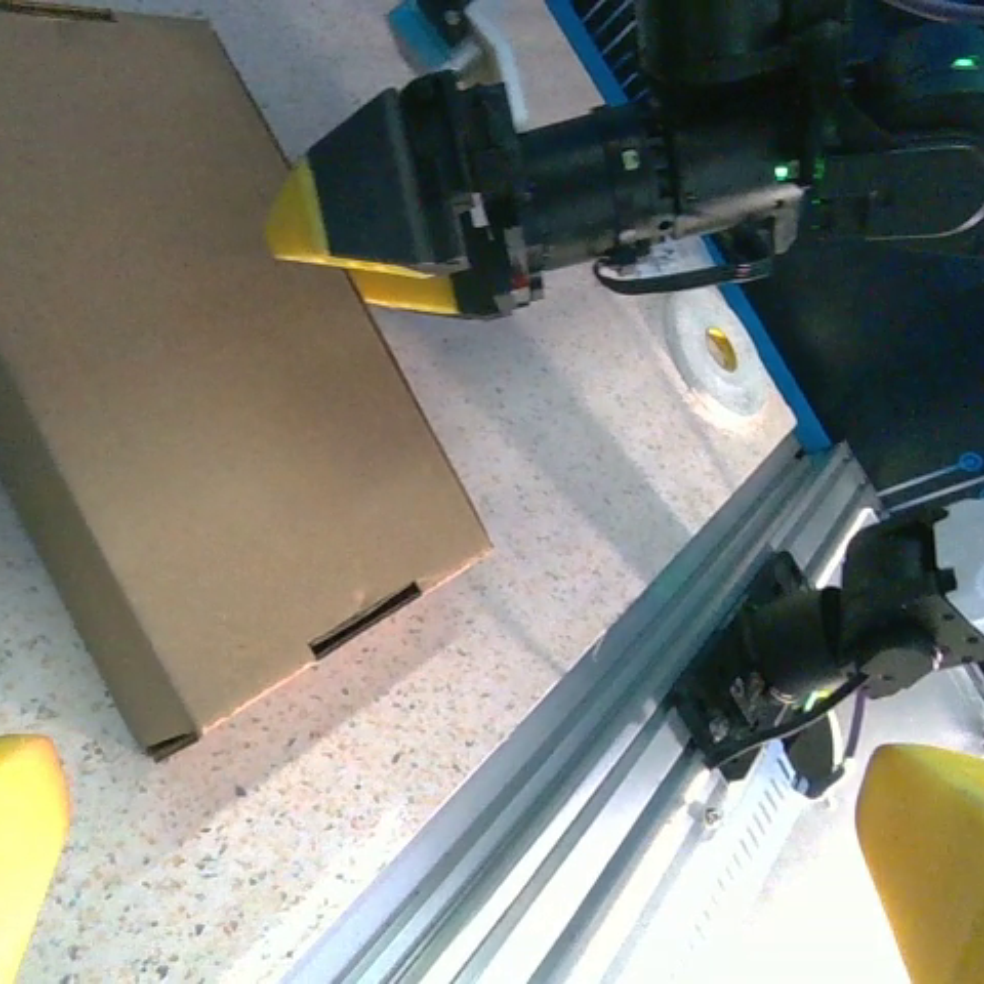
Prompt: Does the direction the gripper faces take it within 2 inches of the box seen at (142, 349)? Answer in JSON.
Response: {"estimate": false}

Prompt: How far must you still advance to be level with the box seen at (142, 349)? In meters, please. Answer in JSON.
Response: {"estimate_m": 0.209}

